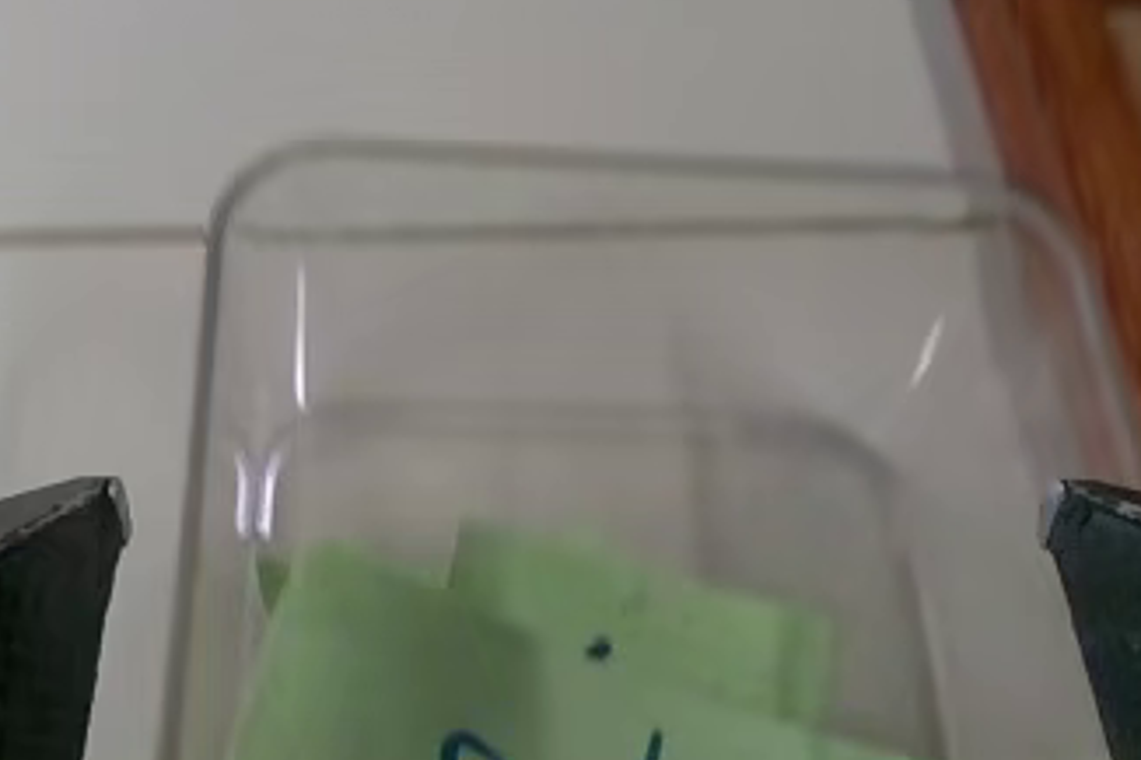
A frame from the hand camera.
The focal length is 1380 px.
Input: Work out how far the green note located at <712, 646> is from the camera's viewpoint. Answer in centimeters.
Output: About 17.2 cm.
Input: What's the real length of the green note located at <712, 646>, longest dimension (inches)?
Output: About 2.0 in.
